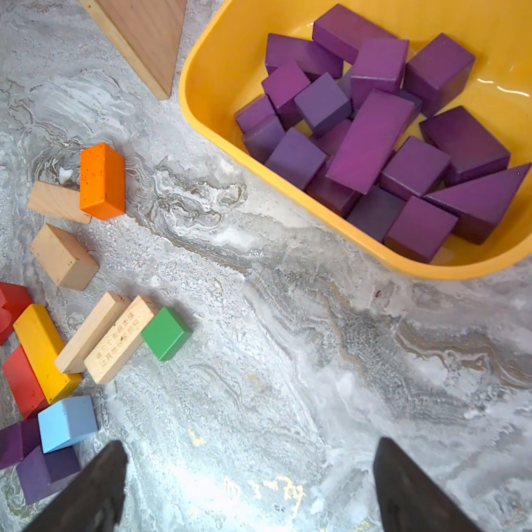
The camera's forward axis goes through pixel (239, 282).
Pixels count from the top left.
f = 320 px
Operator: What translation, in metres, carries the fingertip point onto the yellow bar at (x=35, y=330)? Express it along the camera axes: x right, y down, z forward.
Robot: (-0.200, -0.003, 0.208)
